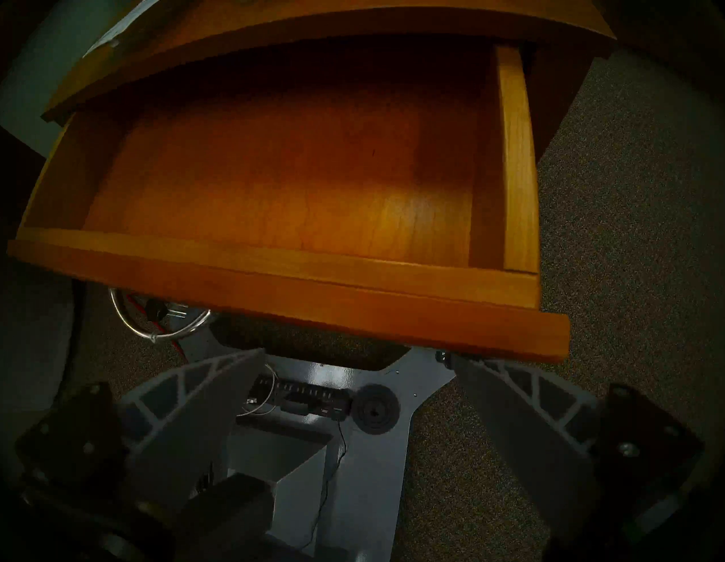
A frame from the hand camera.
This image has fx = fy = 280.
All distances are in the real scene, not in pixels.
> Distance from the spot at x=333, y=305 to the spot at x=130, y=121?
41.3 centimeters
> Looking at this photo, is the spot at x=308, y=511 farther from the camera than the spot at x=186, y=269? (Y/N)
Y
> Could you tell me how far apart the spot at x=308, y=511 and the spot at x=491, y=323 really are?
57.6 centimeters
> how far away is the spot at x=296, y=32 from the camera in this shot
14.9 centimeters
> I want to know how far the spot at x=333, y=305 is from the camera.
10.3 centimeters
